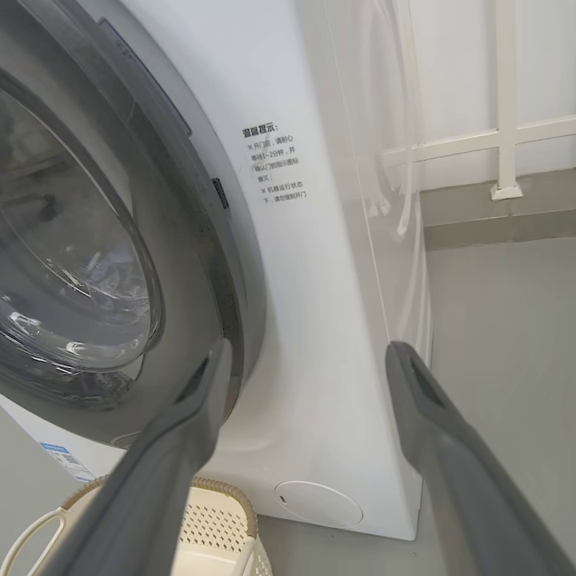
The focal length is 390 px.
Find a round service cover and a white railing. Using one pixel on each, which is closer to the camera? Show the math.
Round service cover: pixel (317, 502), depth ≈ 43.2 cm
White railing: pixel (504, 136), depth ≈ 83.5 cm
Depths: 43.2 < 83.5
Closer to the camera: round service cover
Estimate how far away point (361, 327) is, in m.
0.271
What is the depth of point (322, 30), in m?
0.208
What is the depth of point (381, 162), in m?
0.327
